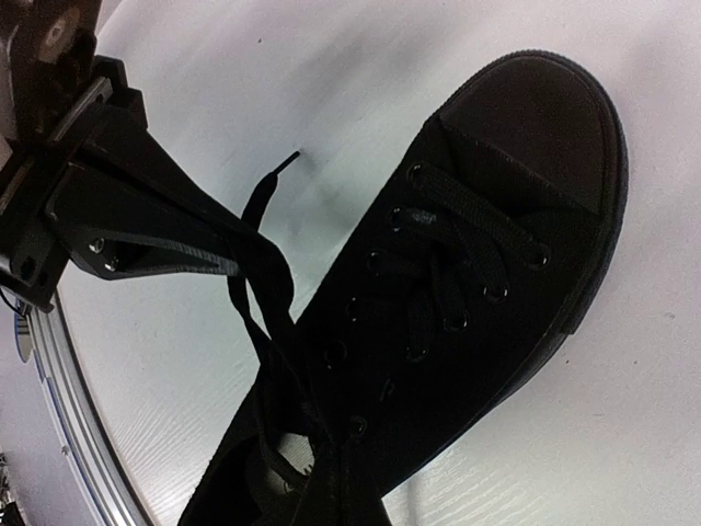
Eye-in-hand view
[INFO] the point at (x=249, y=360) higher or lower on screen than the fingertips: higher
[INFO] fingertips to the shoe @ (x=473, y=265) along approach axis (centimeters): 4
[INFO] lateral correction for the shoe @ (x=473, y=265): right
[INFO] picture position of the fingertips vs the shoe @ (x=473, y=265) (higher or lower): lower
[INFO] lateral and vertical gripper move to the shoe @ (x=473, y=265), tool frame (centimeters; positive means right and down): [4, -4]
